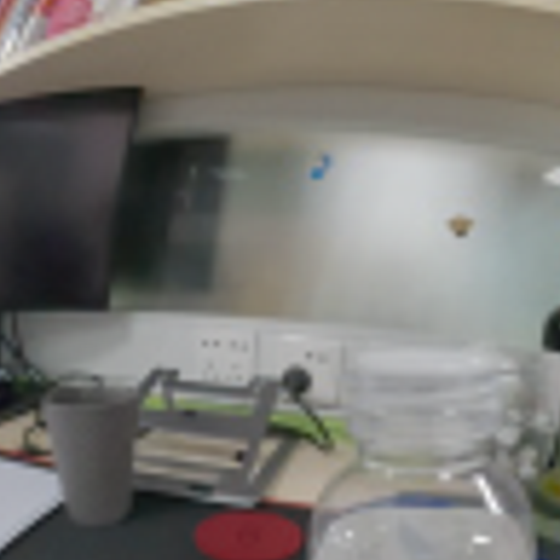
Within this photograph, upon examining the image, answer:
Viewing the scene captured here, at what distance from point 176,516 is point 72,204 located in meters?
0.473

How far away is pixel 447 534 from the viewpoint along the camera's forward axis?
8.1 cm

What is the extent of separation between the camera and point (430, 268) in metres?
0.622

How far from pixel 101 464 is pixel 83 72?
51.2cm

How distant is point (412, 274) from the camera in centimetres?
62.8

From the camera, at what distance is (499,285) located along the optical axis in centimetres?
59.7

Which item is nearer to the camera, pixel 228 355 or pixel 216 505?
pixel 216 505

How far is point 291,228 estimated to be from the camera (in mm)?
675

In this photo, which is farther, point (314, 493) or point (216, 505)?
point (314, 493)

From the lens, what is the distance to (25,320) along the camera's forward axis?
0.773 m

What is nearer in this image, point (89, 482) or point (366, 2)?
point (89, 482)

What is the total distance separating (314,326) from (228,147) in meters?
0.284

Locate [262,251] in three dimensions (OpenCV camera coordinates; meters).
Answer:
(-0.025, -0.040, 0.686)

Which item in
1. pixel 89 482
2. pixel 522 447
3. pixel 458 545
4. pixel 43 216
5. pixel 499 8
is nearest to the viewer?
pixel 458 545

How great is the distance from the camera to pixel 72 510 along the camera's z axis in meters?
0.358

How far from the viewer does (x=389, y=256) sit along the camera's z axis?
25.09 inches

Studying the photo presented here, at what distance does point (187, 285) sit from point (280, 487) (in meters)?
0.348

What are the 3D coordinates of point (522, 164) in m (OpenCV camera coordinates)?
(0.295, -0.164, 0.589)

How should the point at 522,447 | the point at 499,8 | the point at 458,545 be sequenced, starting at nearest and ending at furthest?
1. the point at 458,545
2. the point at 499,8
3. the point at 522,447

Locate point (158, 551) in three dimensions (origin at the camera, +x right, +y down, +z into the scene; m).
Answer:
(-0.099, 0.186, 0.325)

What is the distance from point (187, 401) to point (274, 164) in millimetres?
327

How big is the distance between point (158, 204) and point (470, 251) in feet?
1.448

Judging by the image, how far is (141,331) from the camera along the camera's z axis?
71.1 cm
